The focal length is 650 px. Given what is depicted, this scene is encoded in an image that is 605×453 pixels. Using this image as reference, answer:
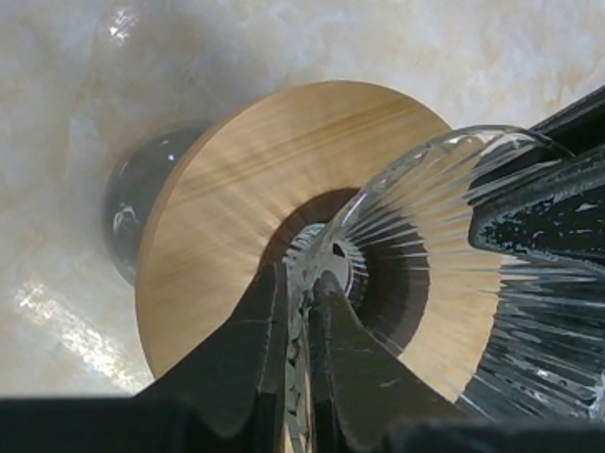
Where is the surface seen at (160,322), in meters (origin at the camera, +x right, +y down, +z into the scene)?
(-0.037, 0.025, 0.170)

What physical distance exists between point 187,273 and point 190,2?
18.0 centimetres

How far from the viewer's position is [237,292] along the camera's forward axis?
179mm

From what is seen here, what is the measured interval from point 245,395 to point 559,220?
9.5cm

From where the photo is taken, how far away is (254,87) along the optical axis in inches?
12.77

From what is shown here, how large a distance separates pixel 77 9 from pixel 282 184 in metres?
0.163

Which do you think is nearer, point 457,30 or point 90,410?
point 90,410

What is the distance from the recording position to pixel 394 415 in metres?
0.073

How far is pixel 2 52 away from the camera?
272mm

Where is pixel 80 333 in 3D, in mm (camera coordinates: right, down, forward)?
(-103, 50, 301)

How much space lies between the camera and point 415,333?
0.682ft

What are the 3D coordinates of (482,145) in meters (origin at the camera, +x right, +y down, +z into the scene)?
(0.043, -0.020, 0.157)

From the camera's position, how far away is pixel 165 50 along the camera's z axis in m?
0.302

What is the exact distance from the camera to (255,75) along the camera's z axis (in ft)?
1.063

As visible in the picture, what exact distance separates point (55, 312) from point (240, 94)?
0.444 feet

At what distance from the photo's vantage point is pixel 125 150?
30.0cm

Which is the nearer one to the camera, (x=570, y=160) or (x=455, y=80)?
(x=570, y=160)

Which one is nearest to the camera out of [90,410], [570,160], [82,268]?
[90,410]

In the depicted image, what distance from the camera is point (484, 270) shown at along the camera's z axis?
19.4 centimetres

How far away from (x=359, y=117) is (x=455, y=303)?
6.5 centimetres

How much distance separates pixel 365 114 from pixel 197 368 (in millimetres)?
118

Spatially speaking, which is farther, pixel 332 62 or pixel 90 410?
pixel 332 62

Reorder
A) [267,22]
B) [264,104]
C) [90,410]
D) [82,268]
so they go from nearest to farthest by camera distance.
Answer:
[90,410] < [264,104] < [82,268] < [267,22]
